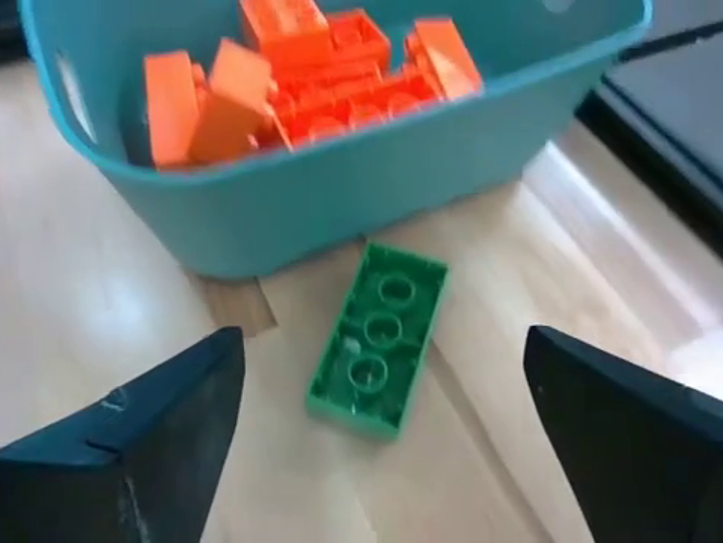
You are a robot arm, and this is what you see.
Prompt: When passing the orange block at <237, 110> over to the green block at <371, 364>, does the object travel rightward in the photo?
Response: Yes

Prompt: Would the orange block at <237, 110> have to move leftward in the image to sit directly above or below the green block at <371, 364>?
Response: No

